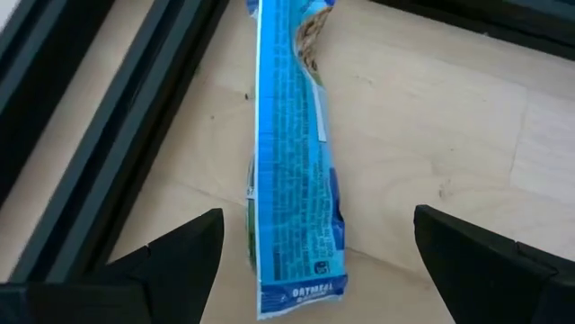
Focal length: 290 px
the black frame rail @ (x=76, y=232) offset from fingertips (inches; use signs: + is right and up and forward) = (-3.5, -0.2, -0.2)
